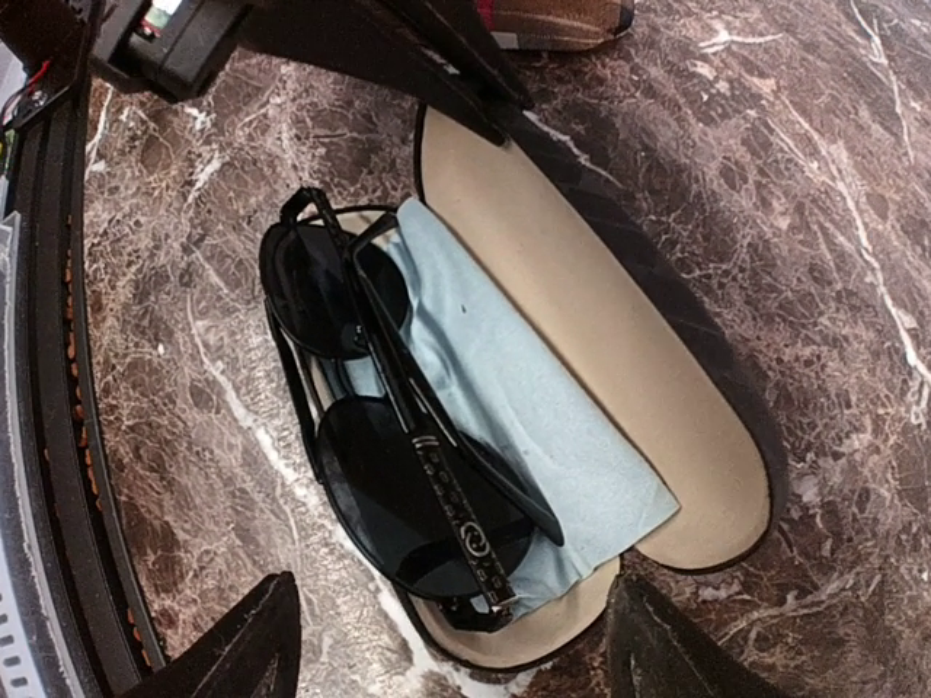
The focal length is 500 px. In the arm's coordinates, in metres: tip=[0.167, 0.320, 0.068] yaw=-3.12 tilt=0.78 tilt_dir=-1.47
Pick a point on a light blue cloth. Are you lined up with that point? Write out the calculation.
Light blue cloth: pixel (502, 386)
Spot straight below the gripper: (458, 594)
Error right in the picture ≈ 0.012 m
Error up in the picture ≈ 0.056 m
Picture right, in the arm's axes = (cos(yaw), sin(yaw)) = (cos(-3.12), sin(-3.12)) = (-1.000, -0.022)
Picture up, in the arm's axes = (-sin(yaw), cos(yaw)) = (0.022, -1.000)
Move = error right · picture right + error up · picture up = 0.012 · (-1.000, -0.022) + 0.056 · (0.022, -1.000) = (-0.011, -0.056) m
Goal = tip + move = (0.167, 0.320) + (-0.011, -0.056) = (0.156, 0.264) m
Length of the move = √((-0.011)² + (-0.056)²) = 0.057 m
Lined up (within 0.02 m)? 0.057 ≥ 0.02, so no
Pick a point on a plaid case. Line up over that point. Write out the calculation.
Plaid case: pixel (538, 25)
Spot straight below the gripper: (458, 594)
Error right in the picture ≈ 0.039 m
Error up in the picture ≈ 0.222 m
Picture right, in the arm's axes = (cos(yaw), sin(yaw)) = (cos(-3.12), sin(-3.12)) = (-1.000, -0.022)
Picture up, in the arm's axes = (-sin(yaw), cos(yaw)) = (0.022, -1.000)
Move = error right · picture right + error up · picture up = 0.039 · (-1.000, -0.022) + 0.222 · (0.022, -1.000) = (-0.034, -0.223) m
Goal = tip + move = (0.167, 0.320) + (-0.034, -0.223) = (0.133, 0.097) m
Length of the move = √((-0.034)² + (-0.223)²) = 0.226 m
Lined up already (within 0.02 m)? 0.226 ≥ 0.02, so no
